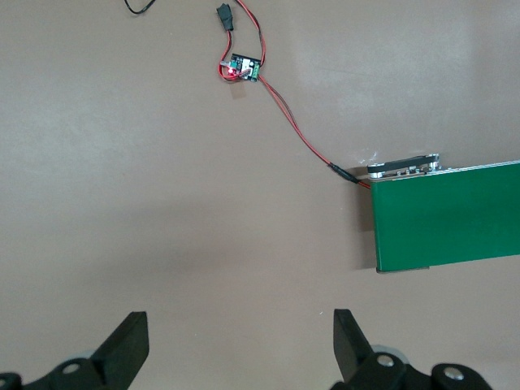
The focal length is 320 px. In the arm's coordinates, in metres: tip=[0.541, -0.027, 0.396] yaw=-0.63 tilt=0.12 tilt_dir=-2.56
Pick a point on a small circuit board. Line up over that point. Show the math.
Small circuit board: at (240, 64)
Where the gripper would land: (266, 188)
Error right in the image ~ -0.038 m
Error up in the image ~ 0.207 m
Image right, in the arm's axes = (cos(yaw), sin(yaw)) = (cos(-0.63), sin(-0.63)) = (0.808, -0.589)
Image up, in the arm's axes = (-sin(yaw), cos(yaw)) = (0.589, 0.808)
Move = error right * image right + error up * image up = -0.038 * (0.808, -0.589) + 0.207 * (0.589, 0.808) = (0.091, 0.190) m
Goal = tip + move = (0.541, -0.027) + (0.091, 0.190) = (0.632, 0.163) m
Distance to move = sqrt(0.091**2 + 0.190**2) = 0.211 m
Already lined up (within 0.02 m)? 0.211 >= 0.02, so no
